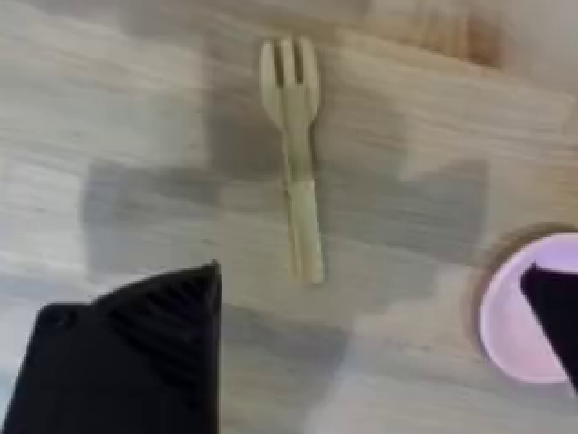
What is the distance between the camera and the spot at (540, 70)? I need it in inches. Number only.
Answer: 12.6
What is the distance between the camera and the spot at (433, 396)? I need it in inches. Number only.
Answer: 13.9
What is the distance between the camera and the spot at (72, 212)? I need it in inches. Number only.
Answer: 11.5
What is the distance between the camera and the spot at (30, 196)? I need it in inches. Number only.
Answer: 11.3
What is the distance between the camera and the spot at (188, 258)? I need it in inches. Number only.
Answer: 12.1
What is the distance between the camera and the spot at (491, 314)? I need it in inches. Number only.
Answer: 13.2
